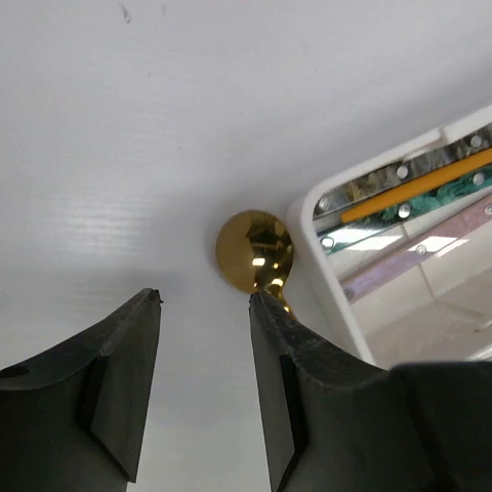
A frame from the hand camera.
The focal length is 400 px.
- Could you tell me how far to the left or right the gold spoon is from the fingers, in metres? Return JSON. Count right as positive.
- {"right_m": 0.023}
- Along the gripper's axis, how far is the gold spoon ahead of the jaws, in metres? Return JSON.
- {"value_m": 0.046}
